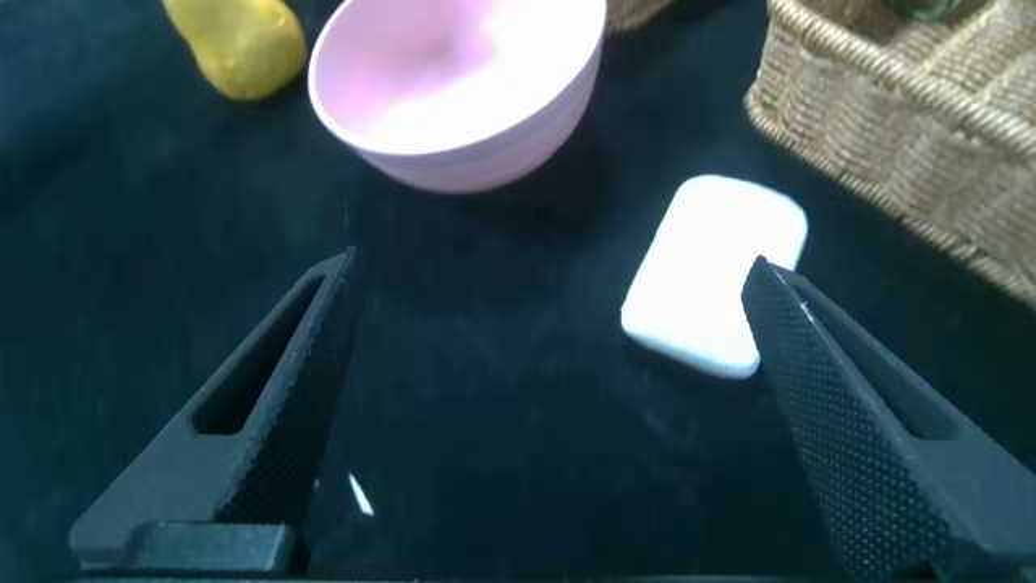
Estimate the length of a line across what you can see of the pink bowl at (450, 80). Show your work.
Real size ≈ 13.5 cm
Edges: (309, 96), (590, 96)
Apparent size = 590 − 309 = 281 px
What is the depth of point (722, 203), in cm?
23.7
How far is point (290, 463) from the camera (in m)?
0.09
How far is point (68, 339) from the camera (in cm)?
31.8
